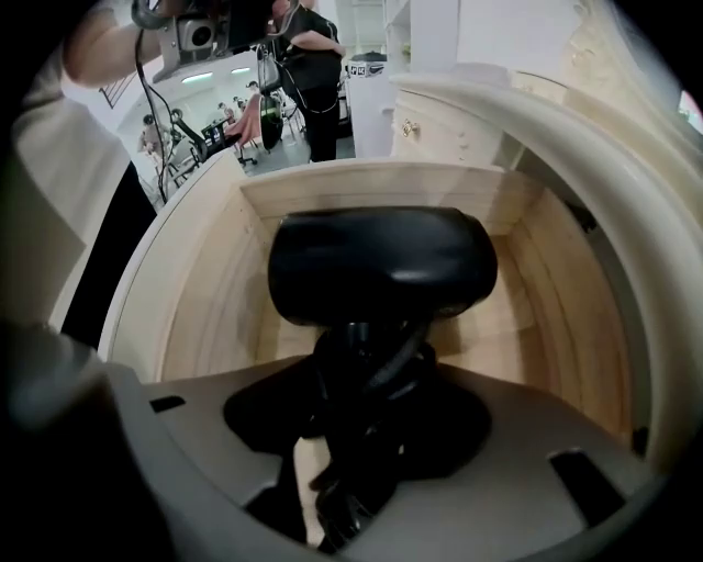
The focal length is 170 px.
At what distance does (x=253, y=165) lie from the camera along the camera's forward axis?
1.619 meters

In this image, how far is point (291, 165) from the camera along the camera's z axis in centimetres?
148.0
